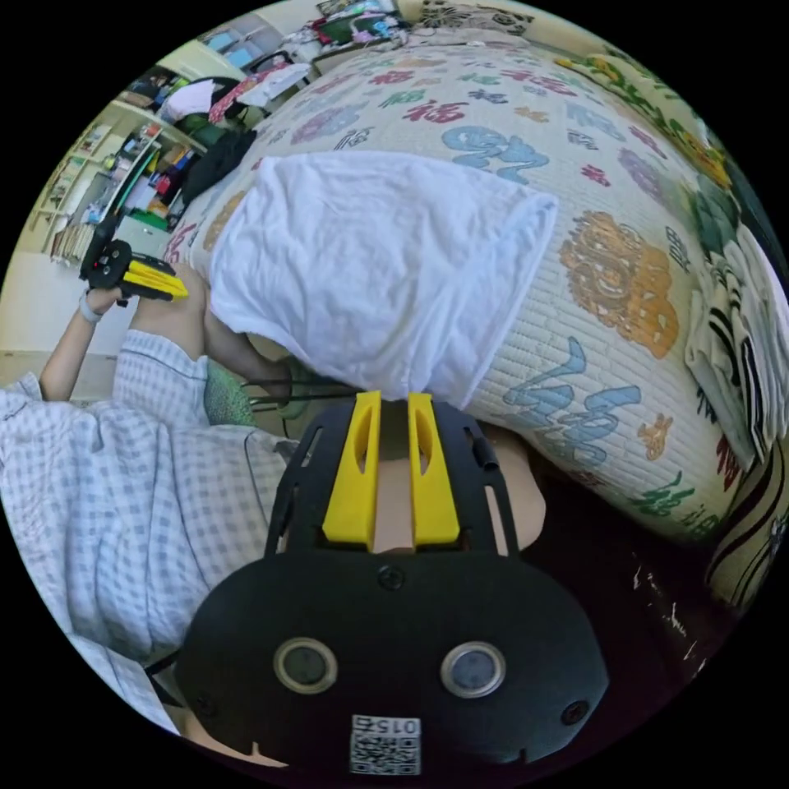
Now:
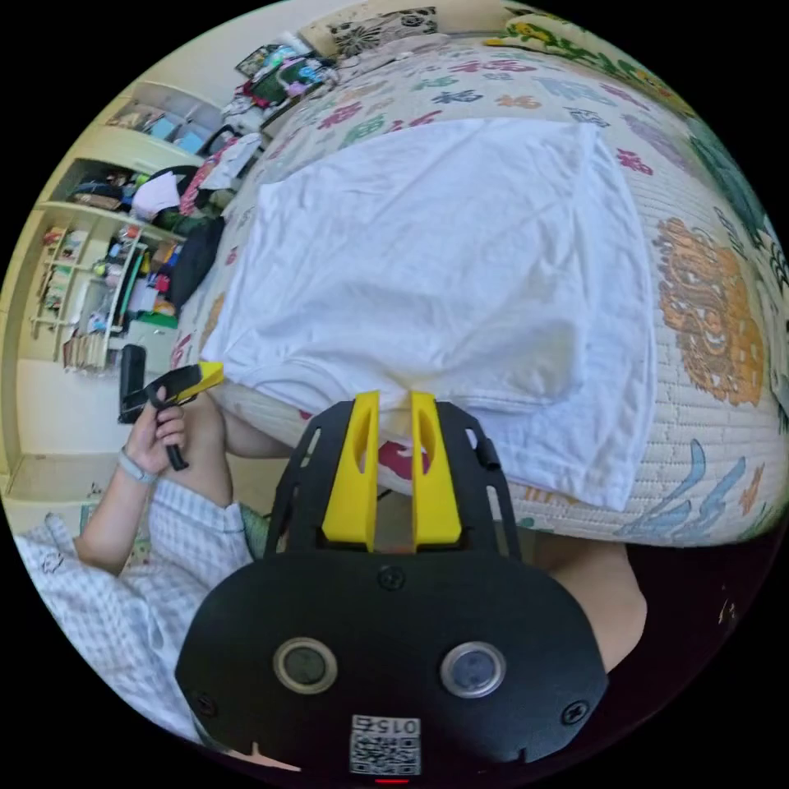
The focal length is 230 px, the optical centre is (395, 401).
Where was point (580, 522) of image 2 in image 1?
[475, 377]
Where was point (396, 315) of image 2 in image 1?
[379, 221]
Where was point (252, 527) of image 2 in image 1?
[216, 379]
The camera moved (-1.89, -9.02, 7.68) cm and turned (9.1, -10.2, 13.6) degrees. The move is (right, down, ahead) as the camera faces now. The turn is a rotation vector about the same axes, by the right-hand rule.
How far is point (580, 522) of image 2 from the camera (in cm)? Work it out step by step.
Match in image 1: (475, 377)
Lens distortion: too large to triangulate
Depth ~ 10.9 cm
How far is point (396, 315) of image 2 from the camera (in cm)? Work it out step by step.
Match in image 1: (379, 221)
Lens distortion: too large to triangulate
Depth ~ 15.2 cm
